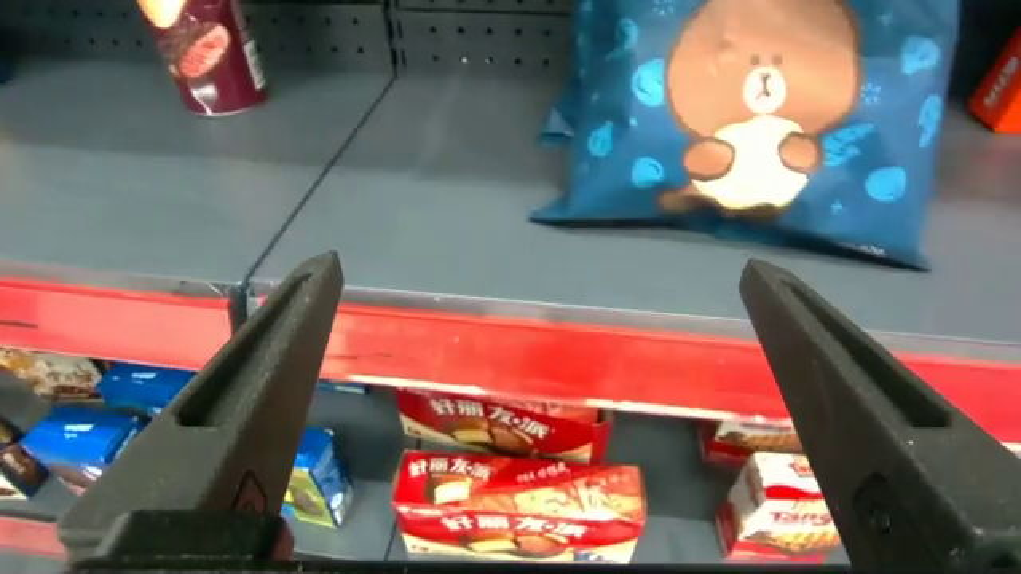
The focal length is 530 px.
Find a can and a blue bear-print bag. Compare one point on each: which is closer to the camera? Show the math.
Can: at (200, 31), depth: about 38.0 cm
Blue bear-print bag: at (750, 110), depth: about 24.0 cm
Comparison: 24.0 < 38.0
Closer: blue bear-print bag
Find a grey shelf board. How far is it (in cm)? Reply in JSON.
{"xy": [434, 185], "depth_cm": 34.2}
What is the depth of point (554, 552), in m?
0.512
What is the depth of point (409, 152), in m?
0.377
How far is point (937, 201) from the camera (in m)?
0.313
